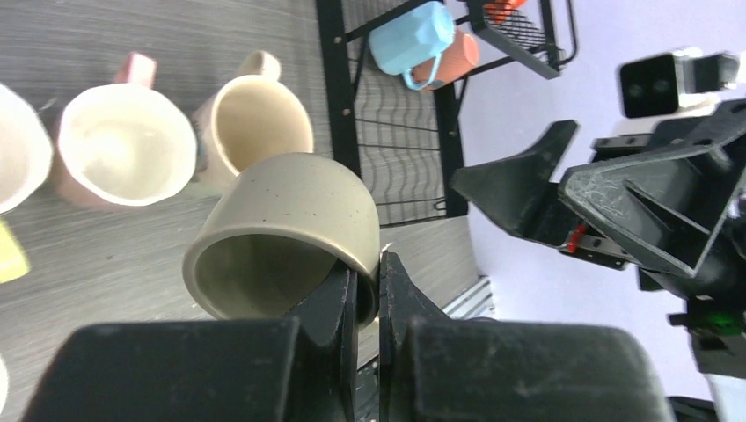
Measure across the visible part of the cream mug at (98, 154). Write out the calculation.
Real size: about 9.2 cm
Endpoints: (55, 180), (178, 109)
Size in the image = sqrt((178 - 55)^2 + (180 - 109)^2) = 142 px
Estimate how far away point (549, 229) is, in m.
0.271
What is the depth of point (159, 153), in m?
0.299
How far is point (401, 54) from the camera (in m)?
0.567
